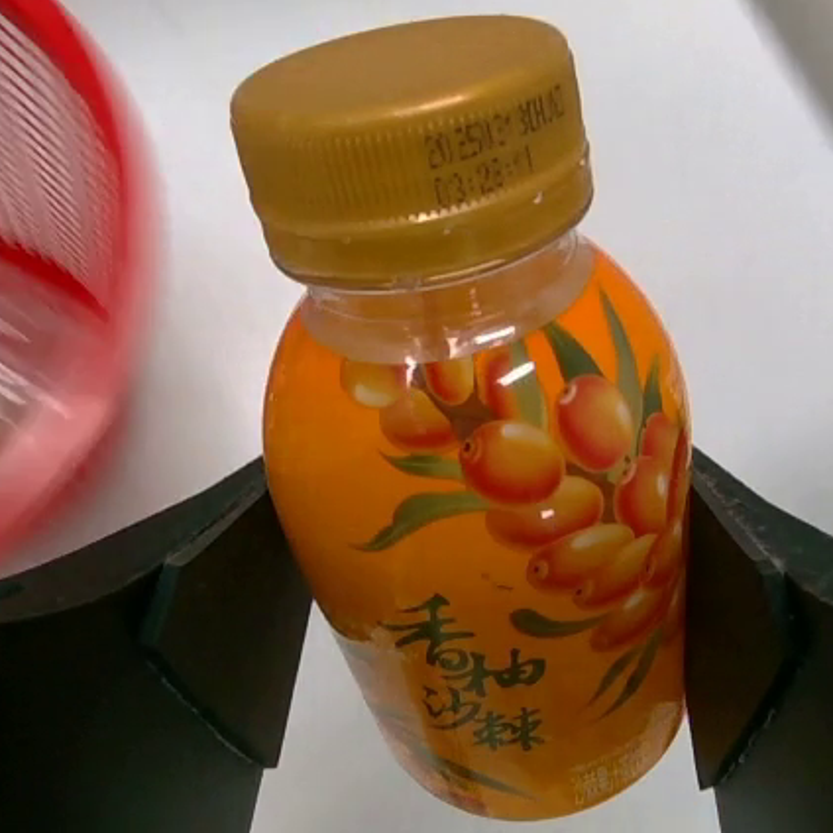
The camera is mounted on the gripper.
the orange plastic bottle at (478, 460) fingertip range: 0.07 meters.
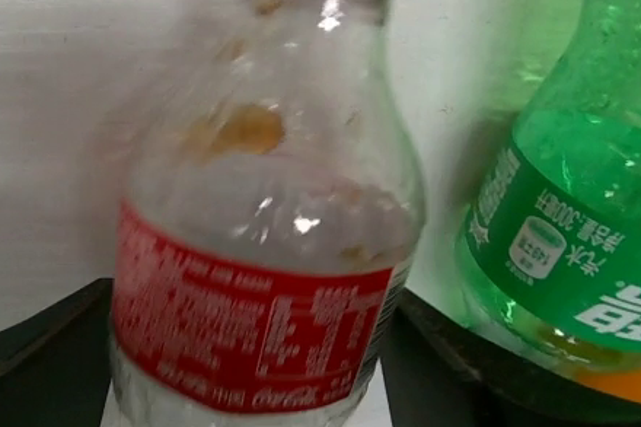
the red-labelled bottle at (257, 312) fingertip range: 0.04 meters.
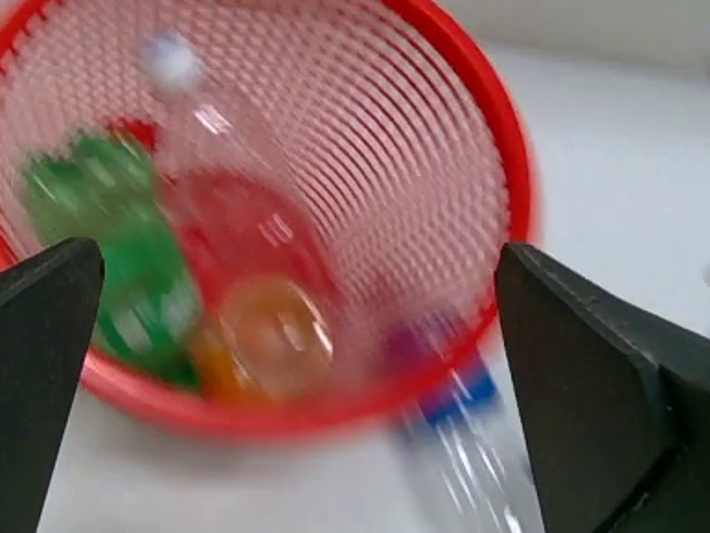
the orange bottle at (271, 340) fingertip range: 0.26 meters.
